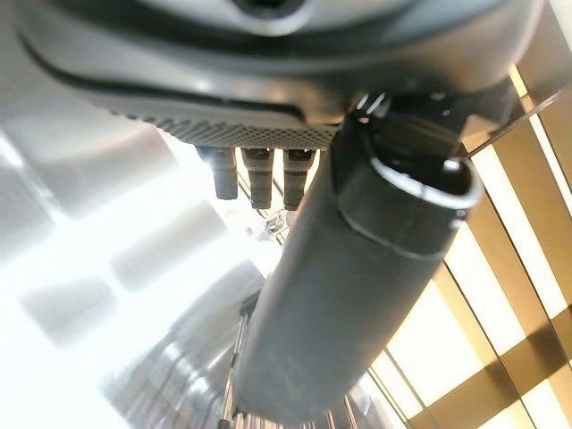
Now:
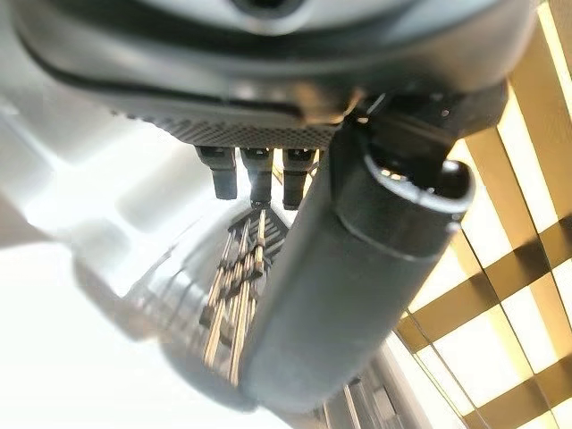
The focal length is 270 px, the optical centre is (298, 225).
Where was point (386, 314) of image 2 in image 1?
on the gripper
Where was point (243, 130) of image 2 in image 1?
on the gripper
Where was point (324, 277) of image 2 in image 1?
on the gripper
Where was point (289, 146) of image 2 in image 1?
on the gripper
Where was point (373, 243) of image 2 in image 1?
on the gripper
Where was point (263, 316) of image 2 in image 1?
on the gripper
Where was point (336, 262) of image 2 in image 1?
on the gripper
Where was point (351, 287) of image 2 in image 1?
on the gripper
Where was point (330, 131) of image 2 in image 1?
on the gripper
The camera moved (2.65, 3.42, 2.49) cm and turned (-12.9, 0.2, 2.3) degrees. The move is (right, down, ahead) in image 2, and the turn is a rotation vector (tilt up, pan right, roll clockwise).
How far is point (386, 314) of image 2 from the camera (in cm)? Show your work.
Match in image 1: it moves with the camera, so can't triangulate
Depth by eye ≈ 6.8 cm
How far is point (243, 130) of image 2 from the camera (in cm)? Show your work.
Match in image 1: it moves with the camera, so can't triangulate
Depth by eye ≈ 7.5 cm
